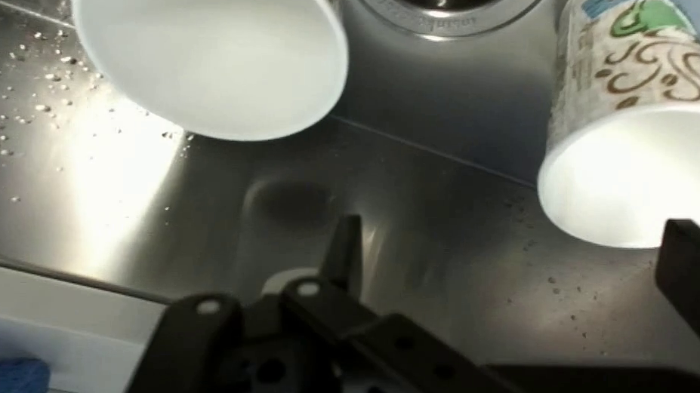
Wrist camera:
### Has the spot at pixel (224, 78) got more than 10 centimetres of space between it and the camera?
Yep

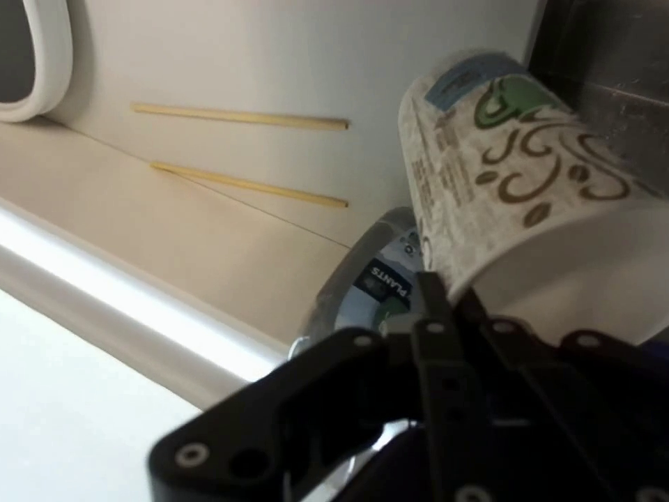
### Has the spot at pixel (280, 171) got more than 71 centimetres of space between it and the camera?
Nope

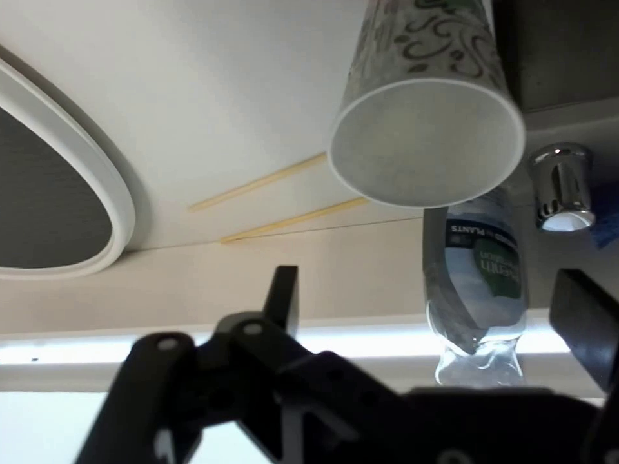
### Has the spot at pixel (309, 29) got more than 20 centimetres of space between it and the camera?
Yep

